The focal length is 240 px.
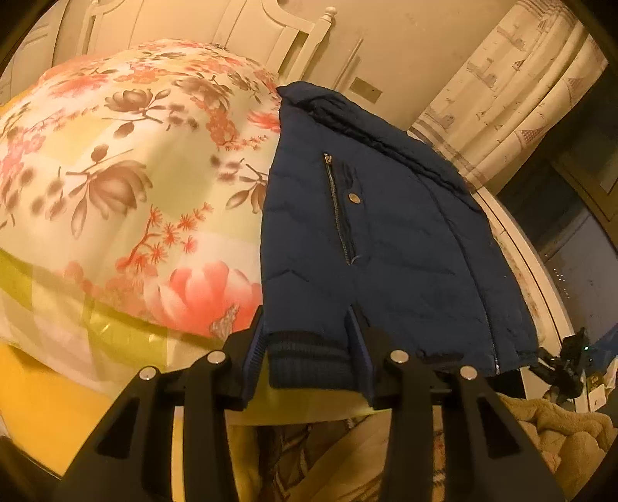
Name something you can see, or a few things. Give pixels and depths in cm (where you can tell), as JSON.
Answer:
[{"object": "dark blue padded jacket", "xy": [386, 239], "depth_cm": 19.6}, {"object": "bed", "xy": [115, 162], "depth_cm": 10.9}, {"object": "curtain", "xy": [513, 96]}, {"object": "headboard", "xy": [247, 27]}]

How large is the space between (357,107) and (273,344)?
0.447m

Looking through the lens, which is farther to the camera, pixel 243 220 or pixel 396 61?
pixel 396 61

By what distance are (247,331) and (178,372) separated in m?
0.033

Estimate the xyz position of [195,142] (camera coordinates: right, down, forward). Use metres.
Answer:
(-0.095, -0.094, 0.169)

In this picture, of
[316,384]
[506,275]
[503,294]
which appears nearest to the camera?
[316,384]

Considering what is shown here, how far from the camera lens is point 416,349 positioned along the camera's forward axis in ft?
0.447

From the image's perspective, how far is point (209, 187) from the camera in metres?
0.168

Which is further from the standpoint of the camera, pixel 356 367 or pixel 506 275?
pixel 506 275

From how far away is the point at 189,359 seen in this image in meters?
0.102

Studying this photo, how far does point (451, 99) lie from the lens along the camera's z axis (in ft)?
2.658

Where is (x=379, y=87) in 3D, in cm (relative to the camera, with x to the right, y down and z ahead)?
(39.0, -91.8, 103.9)

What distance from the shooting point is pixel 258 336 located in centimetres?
8.7

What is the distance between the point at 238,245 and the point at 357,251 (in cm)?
8.3

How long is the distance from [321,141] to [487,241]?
0.364 m

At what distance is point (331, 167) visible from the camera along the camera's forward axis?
0.787 feet

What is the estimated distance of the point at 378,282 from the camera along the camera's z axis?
160 millimetres

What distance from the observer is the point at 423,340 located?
144mm
